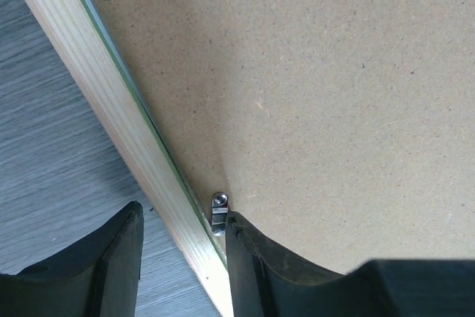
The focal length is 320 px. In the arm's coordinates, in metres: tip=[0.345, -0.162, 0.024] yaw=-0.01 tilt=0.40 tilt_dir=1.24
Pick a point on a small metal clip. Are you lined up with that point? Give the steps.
Small metal clip: at (220, 198)
Spot straight below the gripper: (184, 215)
Gap right in the image ~ 0.017 m
Gap up in the image ~ 0.006 m
Image right, in the arm's axes = (cos(yaw), sin(yaw)) = (cos(-0.01), sin(-0.01)) = (1.000, -0.010)
Image up, in the arm's axes = (-sin(yaw), cos(yaw)) = (0.010, 1.000)
Move = gap right * image right + gap up * image up = 0.017 * (1.000, -0.010) + 0.006 * (0.010, 1.000) = (0.017, 0.006) m
Target = tip + move = (0.345, -0.162) + (0.017, 0.006) = (0.362, -0.156) m
Distance to move = sqrt(0.017**2 + 0.006**2) = 0.018 m
Lined up (within 0.02 m)? 0.018 < 0.02, so yes
